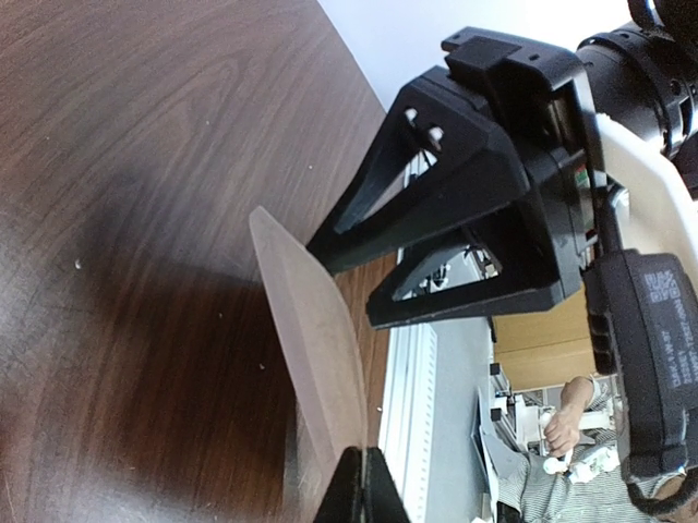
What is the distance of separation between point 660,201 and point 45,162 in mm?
220

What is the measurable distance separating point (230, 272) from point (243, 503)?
5.16 inches

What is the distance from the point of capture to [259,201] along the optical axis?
235 mm

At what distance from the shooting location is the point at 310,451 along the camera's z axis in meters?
0.226

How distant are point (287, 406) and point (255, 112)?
0.207m

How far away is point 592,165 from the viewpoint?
0.300ft

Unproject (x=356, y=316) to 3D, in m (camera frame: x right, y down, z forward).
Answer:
(-0.002, 0.038, 0.317)

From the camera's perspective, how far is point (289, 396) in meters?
0.222

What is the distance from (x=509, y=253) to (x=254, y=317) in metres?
0.147

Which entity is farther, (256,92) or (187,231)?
(256,92)

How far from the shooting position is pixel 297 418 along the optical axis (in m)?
0.224

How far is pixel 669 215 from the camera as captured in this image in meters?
0.073

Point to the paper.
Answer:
(316, 327)

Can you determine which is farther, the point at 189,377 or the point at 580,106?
the point at 189,377

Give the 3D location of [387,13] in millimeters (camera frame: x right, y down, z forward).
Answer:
(42, -369, 434)

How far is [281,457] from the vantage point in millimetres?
202

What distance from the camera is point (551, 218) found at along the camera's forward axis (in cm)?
10.0

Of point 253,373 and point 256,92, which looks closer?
point 253,373
